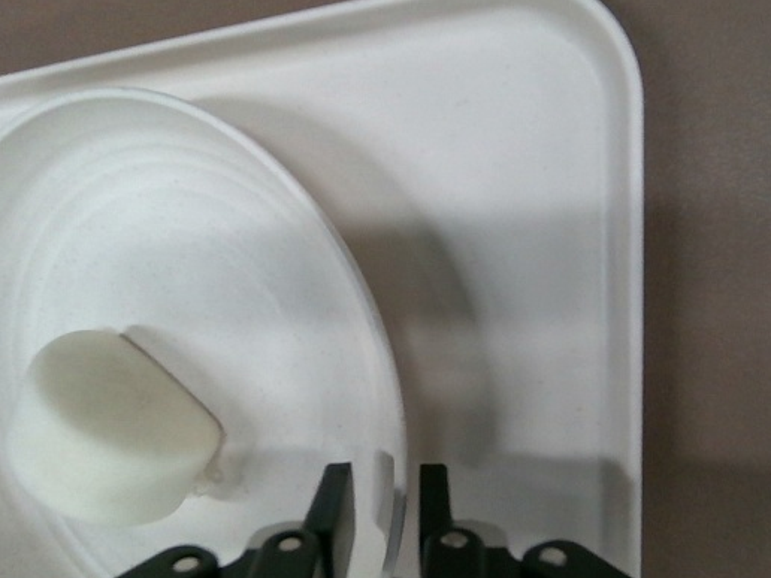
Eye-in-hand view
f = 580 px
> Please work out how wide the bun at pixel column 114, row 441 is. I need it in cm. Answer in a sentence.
The bun at pixel column 114, row 441 measures 6.0 cm across.
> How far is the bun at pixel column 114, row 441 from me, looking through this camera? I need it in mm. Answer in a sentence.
The depth of the bun at pixel column 114, row 441 is 169 mm.
